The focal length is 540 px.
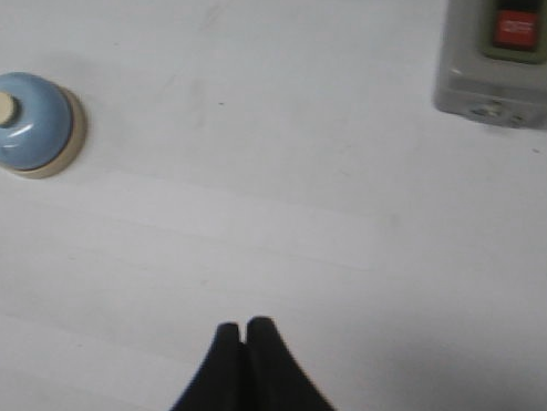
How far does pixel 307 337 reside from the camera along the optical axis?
0.310 m

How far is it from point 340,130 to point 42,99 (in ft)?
0.576

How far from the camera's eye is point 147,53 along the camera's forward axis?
346mm

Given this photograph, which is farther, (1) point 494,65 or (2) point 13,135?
(2) point 13,135

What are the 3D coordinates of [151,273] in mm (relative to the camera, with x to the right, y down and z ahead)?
(-73, 40, 320)

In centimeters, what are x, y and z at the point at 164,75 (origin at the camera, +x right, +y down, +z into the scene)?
(-6.9, -8.2, 34.3)

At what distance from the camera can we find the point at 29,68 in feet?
1.146

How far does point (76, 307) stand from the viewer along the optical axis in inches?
12.56

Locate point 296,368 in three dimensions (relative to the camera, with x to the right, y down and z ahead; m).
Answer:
(0.004, 0.028, 0.092)

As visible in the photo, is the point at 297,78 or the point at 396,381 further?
the point at 297,78

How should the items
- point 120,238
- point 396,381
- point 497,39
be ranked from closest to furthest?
point 497,39 < point 396,381 < point 120,238

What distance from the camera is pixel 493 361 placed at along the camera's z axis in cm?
30.2

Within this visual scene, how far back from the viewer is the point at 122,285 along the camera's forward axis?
12.59 inches

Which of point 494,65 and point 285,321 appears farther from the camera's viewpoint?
point 285,321

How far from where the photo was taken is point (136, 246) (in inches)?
12.74

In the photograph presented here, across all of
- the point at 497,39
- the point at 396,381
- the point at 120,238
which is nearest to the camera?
the point at 497,39

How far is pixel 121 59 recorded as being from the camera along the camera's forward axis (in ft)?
1.138

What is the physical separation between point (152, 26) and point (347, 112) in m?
0.137

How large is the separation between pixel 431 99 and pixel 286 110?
0.085 metres

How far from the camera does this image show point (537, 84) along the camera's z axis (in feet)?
0.910

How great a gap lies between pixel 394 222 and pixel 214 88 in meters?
0.136

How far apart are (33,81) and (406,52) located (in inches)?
8.75

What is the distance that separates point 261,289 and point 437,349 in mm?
102
